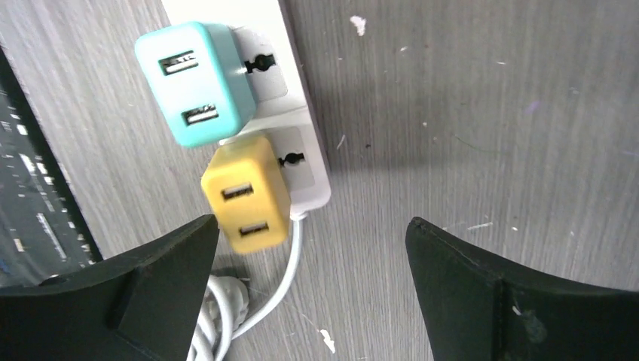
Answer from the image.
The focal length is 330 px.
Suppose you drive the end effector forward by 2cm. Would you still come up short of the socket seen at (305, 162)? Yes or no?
yes
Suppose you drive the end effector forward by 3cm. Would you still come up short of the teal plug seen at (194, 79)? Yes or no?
no
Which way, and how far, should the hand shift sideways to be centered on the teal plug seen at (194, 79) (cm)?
left by 3.7cm
